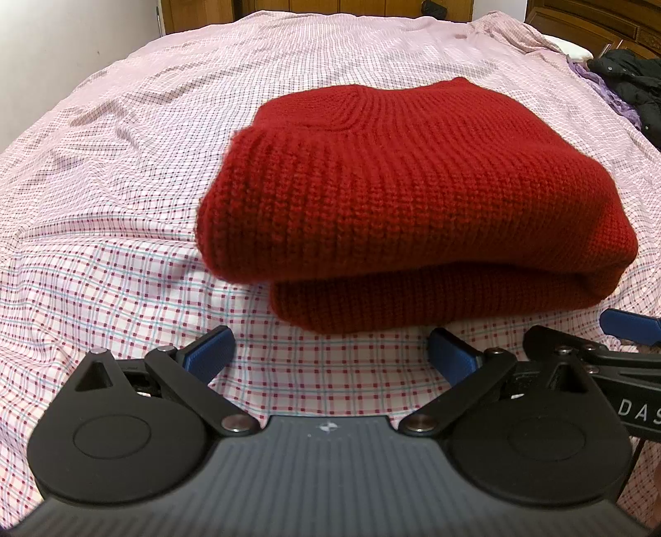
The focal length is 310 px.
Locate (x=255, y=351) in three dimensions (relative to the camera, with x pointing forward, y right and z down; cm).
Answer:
(14.0, -3.5, 4.3)

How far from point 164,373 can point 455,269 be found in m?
0.11

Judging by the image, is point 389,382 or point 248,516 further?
point 389,382

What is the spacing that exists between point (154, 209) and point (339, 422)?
235 mm

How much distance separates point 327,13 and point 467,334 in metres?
2.91

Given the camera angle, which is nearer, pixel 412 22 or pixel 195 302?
pixel 195 302

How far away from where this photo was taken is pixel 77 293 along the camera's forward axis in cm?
15.2

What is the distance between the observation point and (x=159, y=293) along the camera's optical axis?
0.16 meters

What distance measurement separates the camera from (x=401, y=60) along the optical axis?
1.555ft

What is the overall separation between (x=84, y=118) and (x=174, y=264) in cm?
45.3

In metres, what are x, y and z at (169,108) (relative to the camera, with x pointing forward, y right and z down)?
(0.353, -0.225, -0.213)

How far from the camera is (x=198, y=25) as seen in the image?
7.773 feet

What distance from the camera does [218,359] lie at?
0.12 metres

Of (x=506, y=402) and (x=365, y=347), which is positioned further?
(x=365, y=347)

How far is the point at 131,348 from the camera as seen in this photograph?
14.4cm

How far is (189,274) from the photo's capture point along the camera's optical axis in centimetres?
16.4

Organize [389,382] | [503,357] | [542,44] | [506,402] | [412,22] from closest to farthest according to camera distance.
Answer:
[506,402], [503,357], [389,382], [542,44], [412,22]

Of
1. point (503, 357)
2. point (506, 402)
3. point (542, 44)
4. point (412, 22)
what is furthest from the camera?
point (412, 22)

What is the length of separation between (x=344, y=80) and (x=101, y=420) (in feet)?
1.55

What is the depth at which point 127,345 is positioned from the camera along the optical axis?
14.5 centimetres

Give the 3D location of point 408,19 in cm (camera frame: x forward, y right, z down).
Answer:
(109.2, 36.5, -113.0)

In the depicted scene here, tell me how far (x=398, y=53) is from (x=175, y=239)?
0.56 meters

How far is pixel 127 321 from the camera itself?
0.502 feet
